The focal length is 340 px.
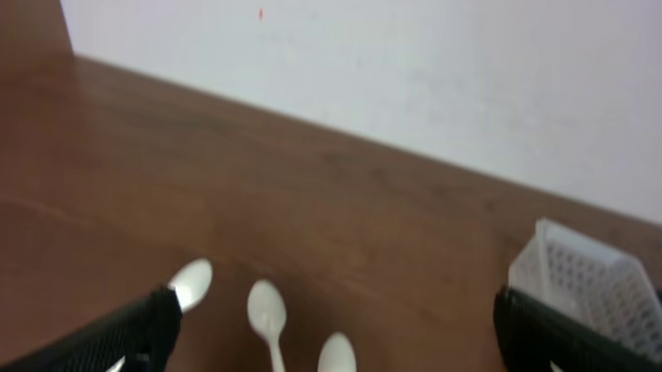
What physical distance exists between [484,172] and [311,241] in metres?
0.403

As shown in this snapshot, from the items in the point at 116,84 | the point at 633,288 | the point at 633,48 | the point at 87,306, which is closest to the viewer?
the point at 87,306

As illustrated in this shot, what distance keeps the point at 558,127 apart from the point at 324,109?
16.01 inches

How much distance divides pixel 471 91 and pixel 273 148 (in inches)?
13.41

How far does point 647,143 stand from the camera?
0.566 m

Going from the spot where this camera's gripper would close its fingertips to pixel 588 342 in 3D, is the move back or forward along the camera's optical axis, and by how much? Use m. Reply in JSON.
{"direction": "back", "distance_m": 0.033}

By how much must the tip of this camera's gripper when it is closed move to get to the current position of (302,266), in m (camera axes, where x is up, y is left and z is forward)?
(-0.060, 0.035, 0.303)

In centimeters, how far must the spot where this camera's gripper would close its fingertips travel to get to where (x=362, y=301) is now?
30.4

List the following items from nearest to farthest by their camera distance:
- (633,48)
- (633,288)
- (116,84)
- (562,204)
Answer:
(633,288) < (633,48) < (116,84) < (562,204)

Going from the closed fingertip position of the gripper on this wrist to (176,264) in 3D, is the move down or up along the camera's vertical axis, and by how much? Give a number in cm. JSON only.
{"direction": "down", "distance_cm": 5.0}

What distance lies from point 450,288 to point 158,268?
34.3 centimetres

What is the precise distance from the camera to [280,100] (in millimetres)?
627

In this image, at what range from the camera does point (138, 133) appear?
503 mm

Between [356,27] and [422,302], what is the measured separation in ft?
1.353

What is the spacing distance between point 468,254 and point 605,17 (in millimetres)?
380

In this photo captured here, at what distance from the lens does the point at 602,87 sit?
517mm

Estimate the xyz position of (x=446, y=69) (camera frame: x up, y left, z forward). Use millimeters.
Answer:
(189, -182, 540)

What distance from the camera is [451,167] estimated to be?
0.640m

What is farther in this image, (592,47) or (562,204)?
(562,204)

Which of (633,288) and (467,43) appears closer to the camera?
(633,288)

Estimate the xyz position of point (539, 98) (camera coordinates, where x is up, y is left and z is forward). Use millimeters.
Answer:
(144, -337, 544)

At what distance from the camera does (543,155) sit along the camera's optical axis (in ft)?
1.992

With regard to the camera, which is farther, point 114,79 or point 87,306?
point 114,79

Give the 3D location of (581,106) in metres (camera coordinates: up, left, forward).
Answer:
(0.130, -0.405, 0.541)

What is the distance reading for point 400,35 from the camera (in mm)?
519

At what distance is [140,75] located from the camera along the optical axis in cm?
62.6

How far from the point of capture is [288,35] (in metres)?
0.549
